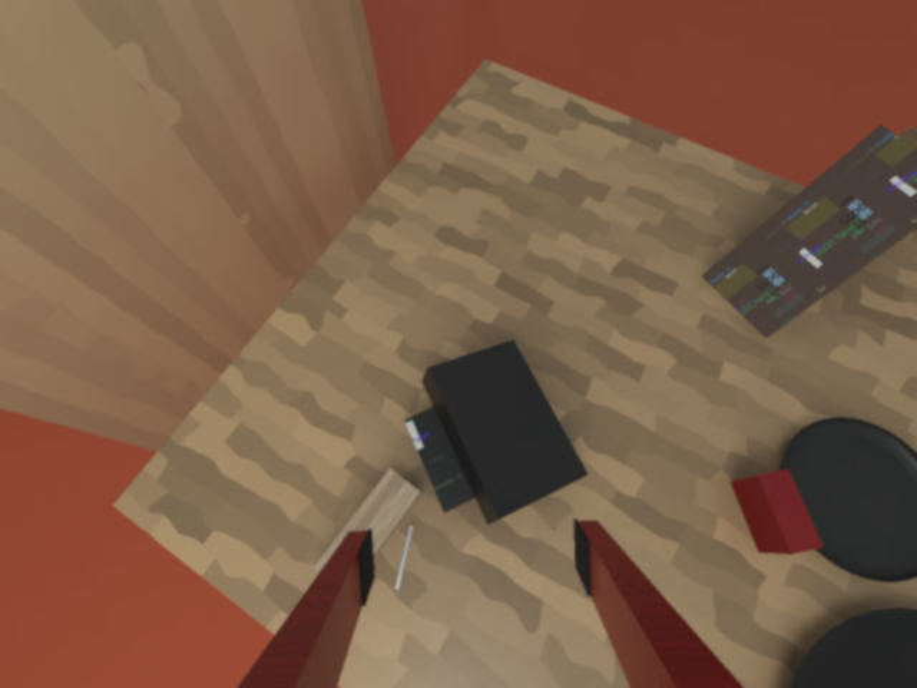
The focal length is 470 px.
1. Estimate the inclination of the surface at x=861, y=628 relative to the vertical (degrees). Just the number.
72
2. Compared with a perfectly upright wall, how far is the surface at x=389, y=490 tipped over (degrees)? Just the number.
90
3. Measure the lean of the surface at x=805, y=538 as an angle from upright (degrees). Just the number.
90
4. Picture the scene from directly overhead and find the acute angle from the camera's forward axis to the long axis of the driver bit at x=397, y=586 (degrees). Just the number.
16
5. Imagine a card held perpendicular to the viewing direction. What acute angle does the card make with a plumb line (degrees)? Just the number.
68
